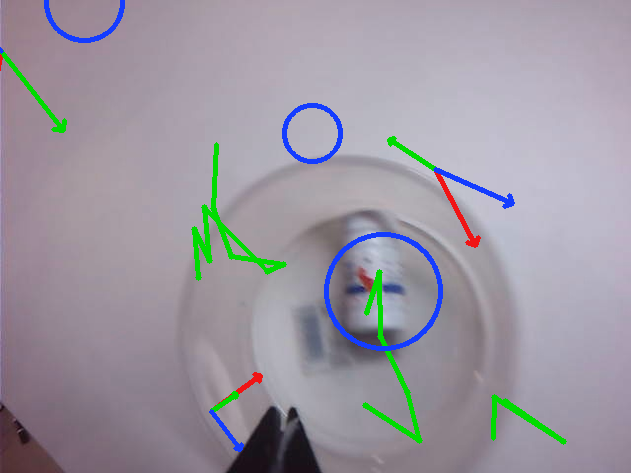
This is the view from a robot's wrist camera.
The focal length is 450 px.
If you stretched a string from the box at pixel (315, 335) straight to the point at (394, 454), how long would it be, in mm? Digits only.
78
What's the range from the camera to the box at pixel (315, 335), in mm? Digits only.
272
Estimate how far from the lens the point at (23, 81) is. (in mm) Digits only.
403
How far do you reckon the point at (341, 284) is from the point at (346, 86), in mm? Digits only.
138
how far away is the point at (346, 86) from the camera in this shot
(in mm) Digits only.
311
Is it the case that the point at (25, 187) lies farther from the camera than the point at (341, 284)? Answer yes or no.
yes
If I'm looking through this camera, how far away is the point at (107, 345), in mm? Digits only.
309
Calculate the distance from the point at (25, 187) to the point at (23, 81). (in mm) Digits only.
108
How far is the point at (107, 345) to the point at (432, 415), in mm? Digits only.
217
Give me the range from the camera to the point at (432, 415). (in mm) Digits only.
244
